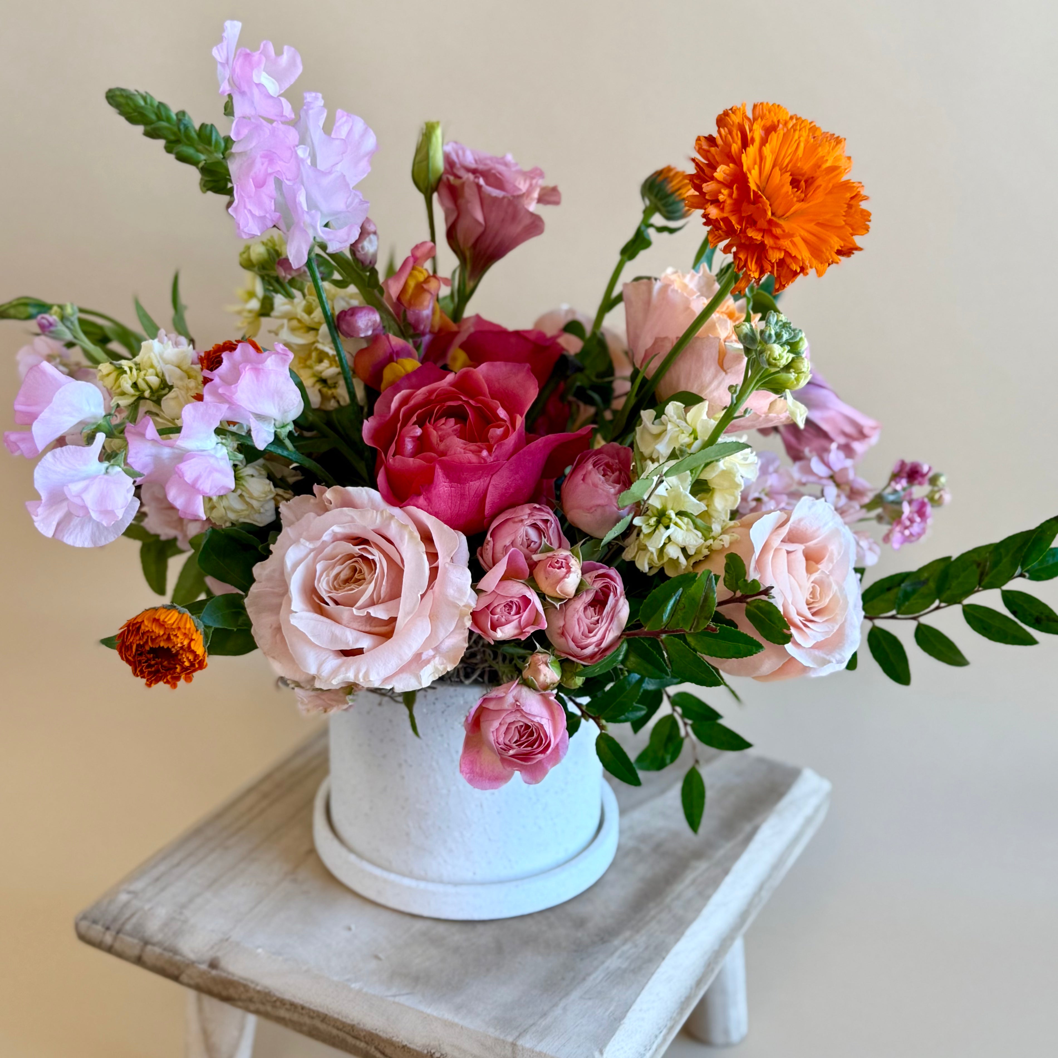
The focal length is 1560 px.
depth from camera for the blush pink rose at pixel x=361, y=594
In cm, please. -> 60.1 centimeters.
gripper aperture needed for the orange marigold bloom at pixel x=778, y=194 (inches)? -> 2.7 inches.
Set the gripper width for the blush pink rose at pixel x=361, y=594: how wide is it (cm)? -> 8.4 centimeters.
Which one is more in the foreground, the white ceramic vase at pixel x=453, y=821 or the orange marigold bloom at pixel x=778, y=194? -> The orange marigold bloom.
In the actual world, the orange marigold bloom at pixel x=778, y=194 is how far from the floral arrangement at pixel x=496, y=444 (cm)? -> 14.3 centimeters.
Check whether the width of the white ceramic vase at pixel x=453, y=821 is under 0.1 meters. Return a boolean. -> False
